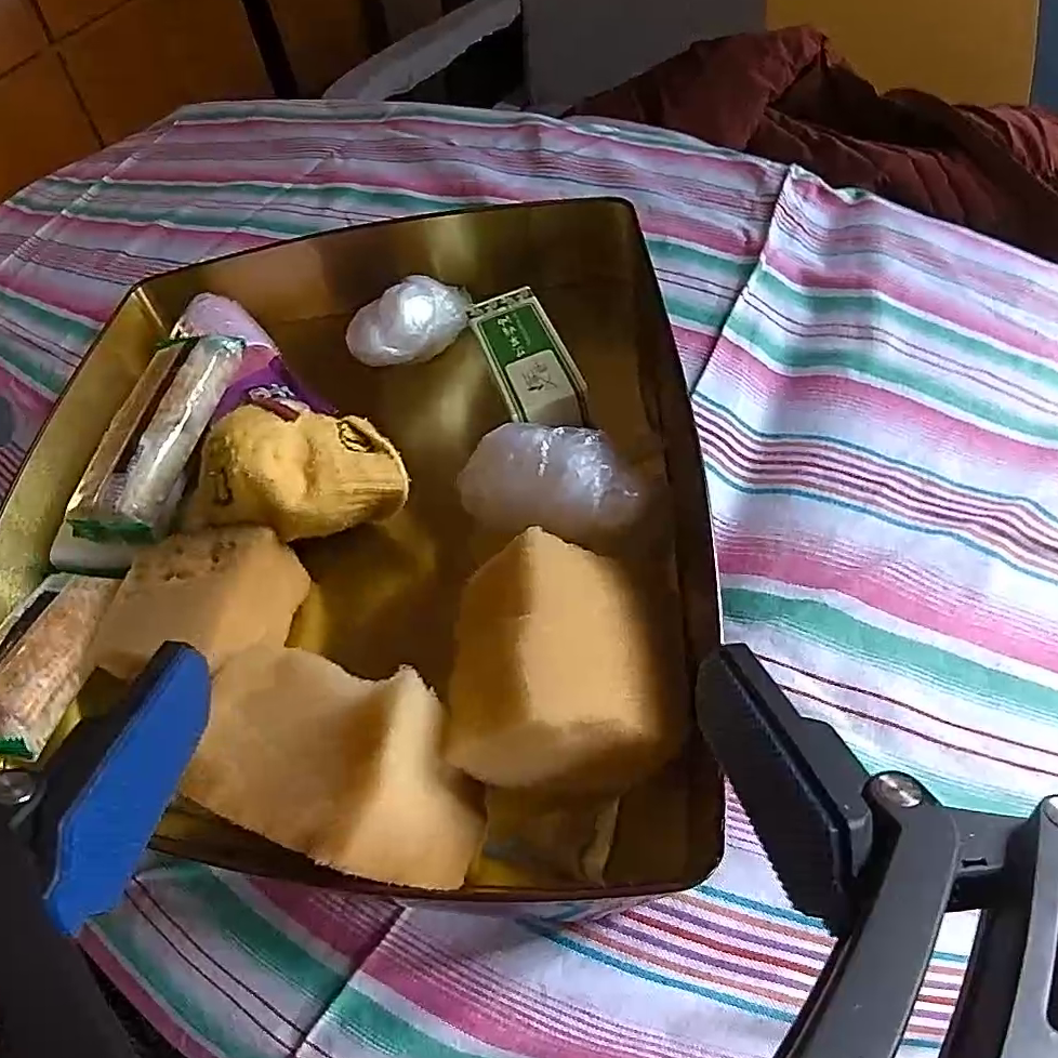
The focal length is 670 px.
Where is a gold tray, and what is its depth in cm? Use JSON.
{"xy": [511, 258], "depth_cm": 31.3}
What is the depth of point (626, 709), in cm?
15.1
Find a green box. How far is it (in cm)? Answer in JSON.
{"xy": [527, 360], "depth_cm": 25.7}
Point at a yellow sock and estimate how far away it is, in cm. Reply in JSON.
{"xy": [305, 474], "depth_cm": 23.2}
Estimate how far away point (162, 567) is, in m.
0.227
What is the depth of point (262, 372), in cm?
30.4
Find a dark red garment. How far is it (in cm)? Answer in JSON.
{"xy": [943, 149], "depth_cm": 37.2}
